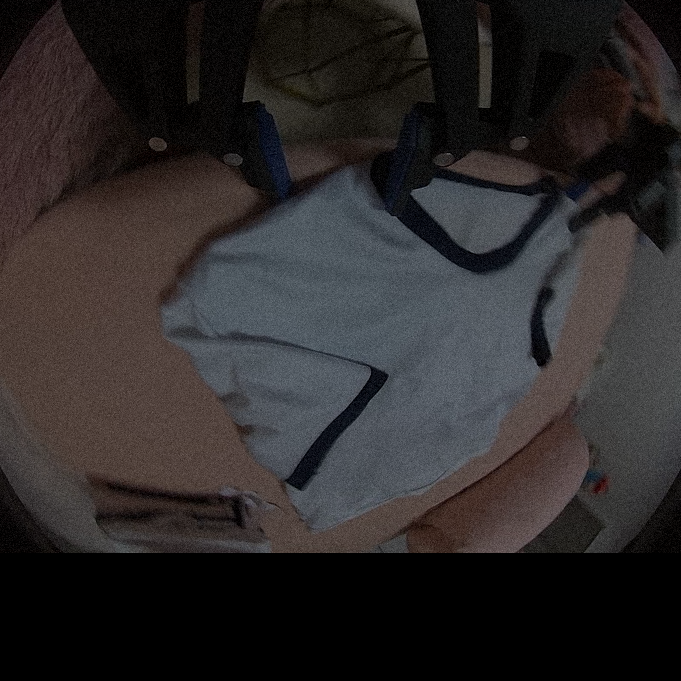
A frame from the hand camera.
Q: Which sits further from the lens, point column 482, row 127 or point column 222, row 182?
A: point column 222, row 182
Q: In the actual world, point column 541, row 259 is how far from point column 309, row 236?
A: 16.9 cm
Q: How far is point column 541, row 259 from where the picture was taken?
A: 15.3 cm
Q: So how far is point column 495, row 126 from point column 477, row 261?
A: 8.6 cm
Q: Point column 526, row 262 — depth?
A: 14.7 cm
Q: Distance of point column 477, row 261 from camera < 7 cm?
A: no
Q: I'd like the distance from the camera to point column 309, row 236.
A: 10.1 cm
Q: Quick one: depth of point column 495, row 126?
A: 6.1 cm
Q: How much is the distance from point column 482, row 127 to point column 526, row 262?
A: 12.6 cm
